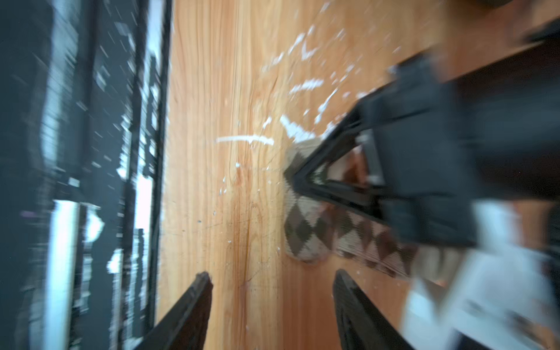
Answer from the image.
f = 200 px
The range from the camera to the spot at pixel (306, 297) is 179 mm.
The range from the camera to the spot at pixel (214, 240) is 159 mm.
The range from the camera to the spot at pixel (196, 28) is 162 mm.
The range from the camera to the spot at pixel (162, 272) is 148 mm.
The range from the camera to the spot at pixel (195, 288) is 80 mm.
